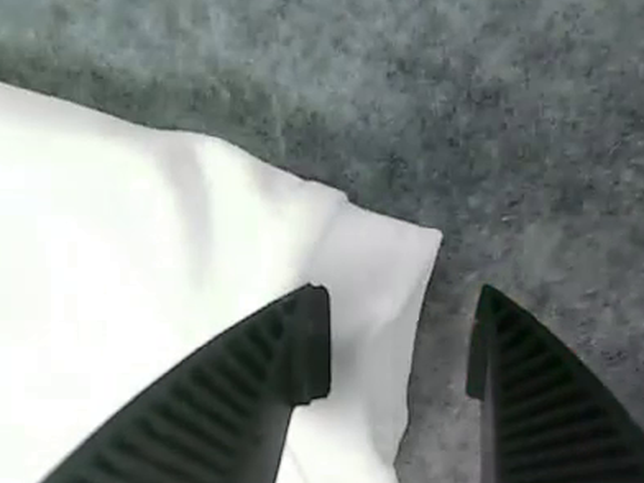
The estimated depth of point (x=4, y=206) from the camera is six inches.
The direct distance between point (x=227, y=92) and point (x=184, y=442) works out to three inches.
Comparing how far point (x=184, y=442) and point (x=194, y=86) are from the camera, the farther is point (x=194, y=86).
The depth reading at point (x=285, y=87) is six inches.
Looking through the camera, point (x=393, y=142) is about six inches away.
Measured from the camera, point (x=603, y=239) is six inches away.
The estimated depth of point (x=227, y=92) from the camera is six inches.
